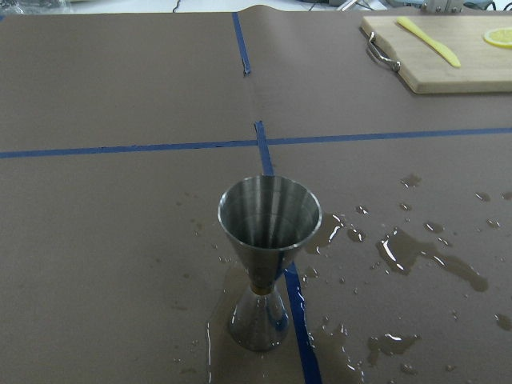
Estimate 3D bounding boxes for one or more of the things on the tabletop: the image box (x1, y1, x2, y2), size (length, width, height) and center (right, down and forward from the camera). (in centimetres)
1. metal jigger: [218, 176, 322, 351]; [4.4, 4.2, 11.4]; [0.5, 4.8, 21.6] cm

